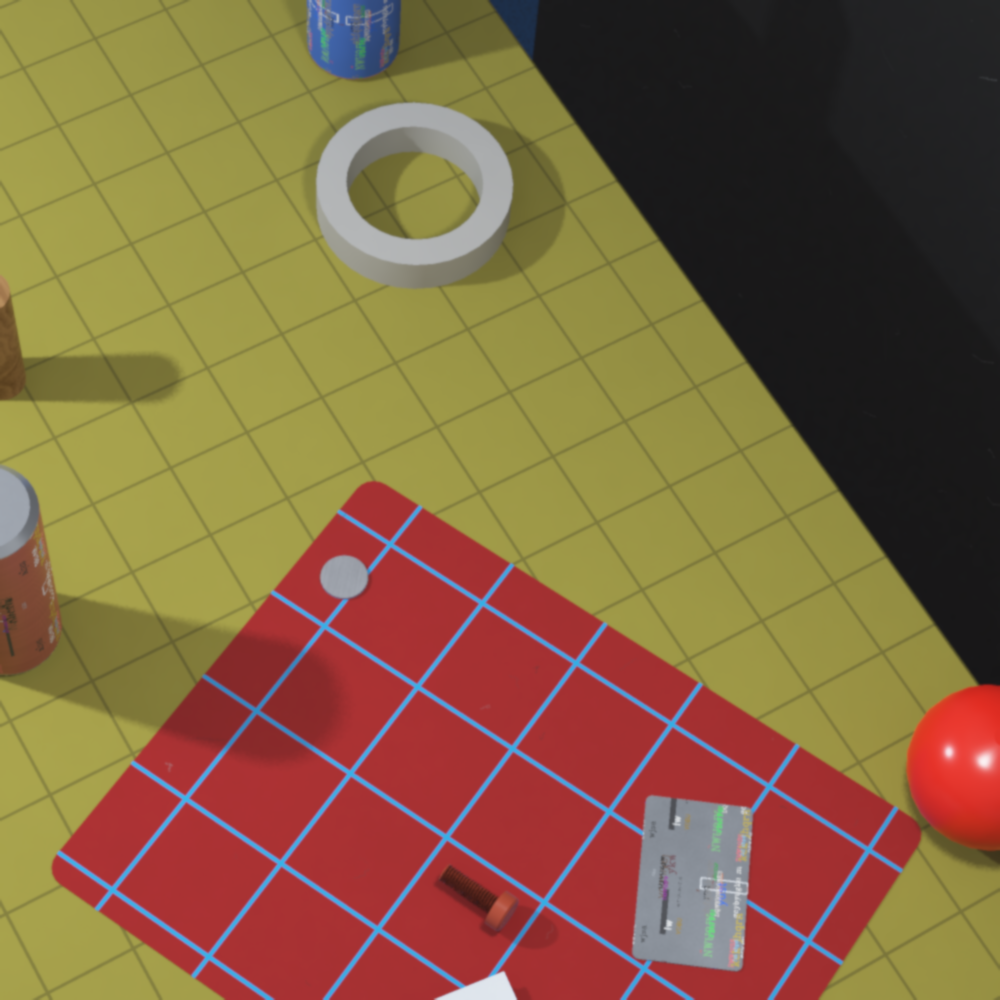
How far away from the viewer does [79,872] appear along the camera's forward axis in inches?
52.18

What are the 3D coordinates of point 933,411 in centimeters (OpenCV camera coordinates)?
(29.1, -5.9, 181.6)

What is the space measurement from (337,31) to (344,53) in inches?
0.74

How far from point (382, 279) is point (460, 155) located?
9.0 centimetres

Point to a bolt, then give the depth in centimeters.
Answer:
[481,897], 131.8 centimeters

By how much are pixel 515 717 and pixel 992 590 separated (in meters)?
0.581

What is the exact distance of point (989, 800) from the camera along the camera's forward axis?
4.272 ft

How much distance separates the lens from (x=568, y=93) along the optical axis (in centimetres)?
214.3

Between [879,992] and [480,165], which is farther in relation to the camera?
[480,165]

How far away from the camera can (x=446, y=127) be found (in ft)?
4.990

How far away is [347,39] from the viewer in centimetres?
152.5

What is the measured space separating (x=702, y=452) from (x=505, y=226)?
0.172 meters

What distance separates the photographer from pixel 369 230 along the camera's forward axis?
148.5 cm

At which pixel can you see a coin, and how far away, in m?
[344,577], 1.408 m

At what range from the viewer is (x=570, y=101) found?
2147mm

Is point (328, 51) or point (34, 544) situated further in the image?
point (328, 51)

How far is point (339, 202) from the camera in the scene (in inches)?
58.77

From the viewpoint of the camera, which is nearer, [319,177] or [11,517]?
[11,517]

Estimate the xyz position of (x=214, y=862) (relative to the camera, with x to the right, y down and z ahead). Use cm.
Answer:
(-14.0, 17.8, 133.2)
